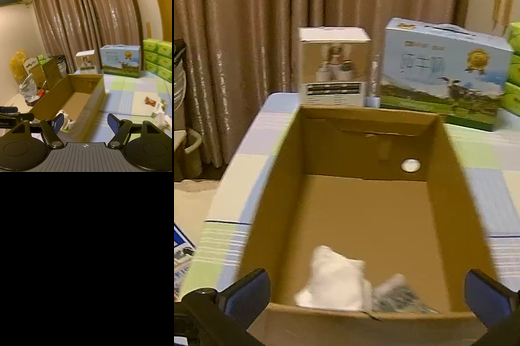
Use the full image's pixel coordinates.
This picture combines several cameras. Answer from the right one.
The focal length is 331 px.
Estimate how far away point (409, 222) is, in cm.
48.0
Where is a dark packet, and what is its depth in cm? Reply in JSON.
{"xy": [399, 301], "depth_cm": 34.7}
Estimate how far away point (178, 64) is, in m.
1.234
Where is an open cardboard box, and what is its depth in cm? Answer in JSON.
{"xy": [270, 195], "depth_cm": 34.1}
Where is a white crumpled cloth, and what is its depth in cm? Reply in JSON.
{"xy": [334, 279], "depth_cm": 33.1}
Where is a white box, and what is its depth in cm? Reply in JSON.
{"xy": [333, 66], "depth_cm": 61.4}
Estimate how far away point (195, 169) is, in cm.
156.2
